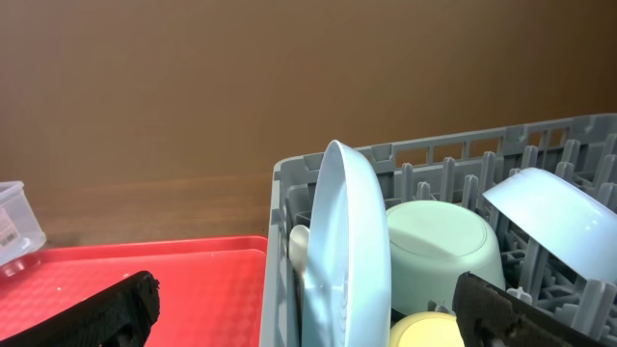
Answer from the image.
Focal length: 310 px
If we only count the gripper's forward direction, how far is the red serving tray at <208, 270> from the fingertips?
About 23.5 cm

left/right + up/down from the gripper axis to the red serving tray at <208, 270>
Left 12.4 cm; down 20.5 cm

